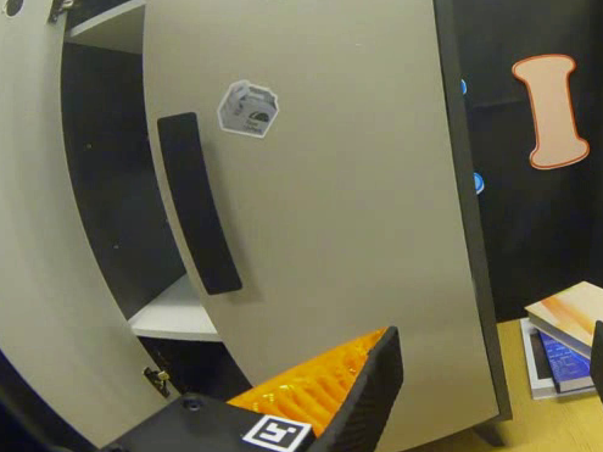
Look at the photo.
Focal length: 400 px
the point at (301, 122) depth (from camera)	0.308m
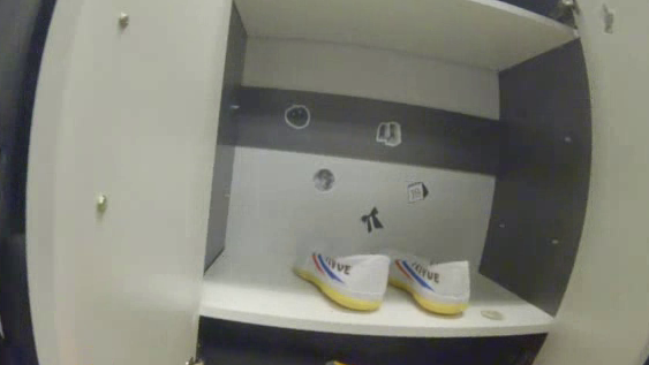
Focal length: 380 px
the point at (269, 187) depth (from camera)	0.664m
